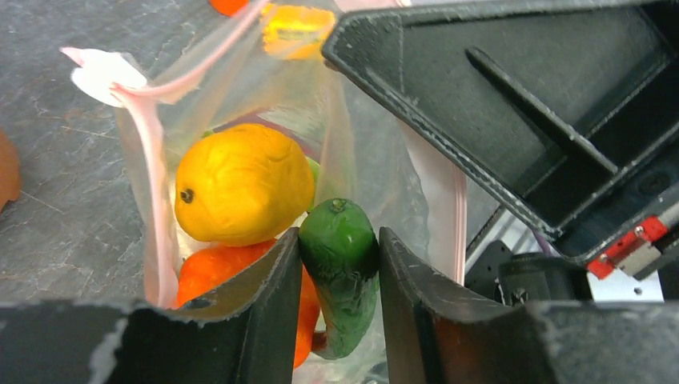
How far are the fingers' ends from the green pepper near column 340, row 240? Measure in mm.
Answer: 21
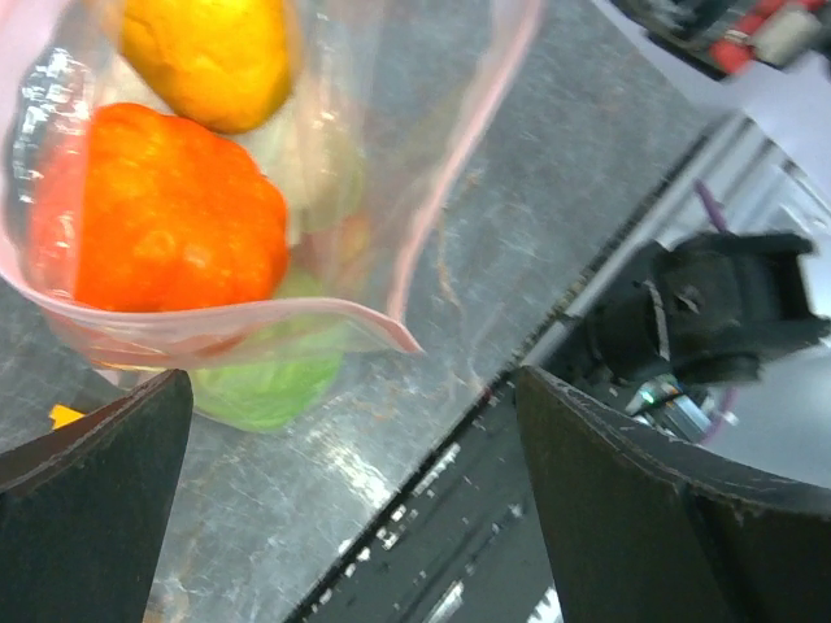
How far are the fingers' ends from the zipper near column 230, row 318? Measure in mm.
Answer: 36
